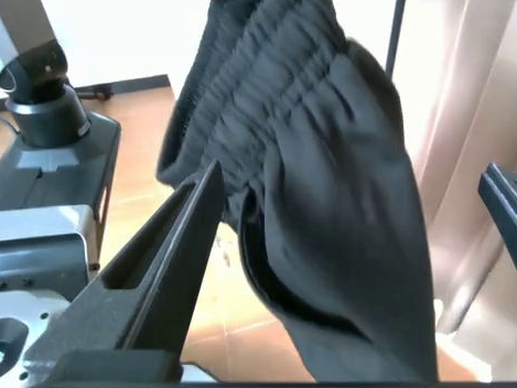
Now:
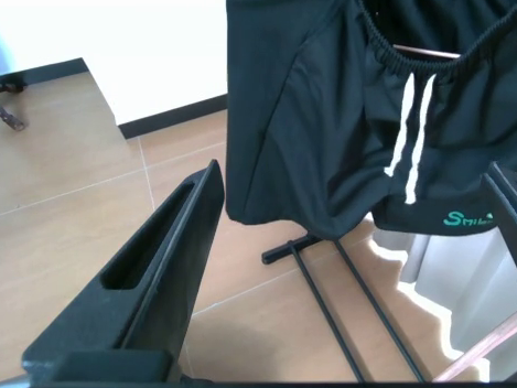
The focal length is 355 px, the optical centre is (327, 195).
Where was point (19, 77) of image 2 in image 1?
[108, 88]
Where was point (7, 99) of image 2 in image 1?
[95, 106]
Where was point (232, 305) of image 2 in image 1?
[273, 326]
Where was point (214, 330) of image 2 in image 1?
[255, 348]
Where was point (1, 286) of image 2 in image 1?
hidden
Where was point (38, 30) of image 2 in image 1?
[131, 48]
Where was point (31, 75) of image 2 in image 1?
[118, 86]
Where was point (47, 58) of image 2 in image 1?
[134, 73]
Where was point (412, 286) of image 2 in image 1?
[450, 337]
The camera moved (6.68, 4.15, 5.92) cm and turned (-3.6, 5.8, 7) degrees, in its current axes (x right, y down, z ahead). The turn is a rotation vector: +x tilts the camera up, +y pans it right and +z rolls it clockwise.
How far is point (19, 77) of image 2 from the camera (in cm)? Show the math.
Match in image 1: (108, 88)
Lens distortion: too large to triangulate
Depth by eye ≈ 210.1 cm
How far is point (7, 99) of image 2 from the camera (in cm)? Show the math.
Match in image 1: (95, 106)
Lens distortion: too large to triangulate
Depth by eye ≈ 201.0 cm
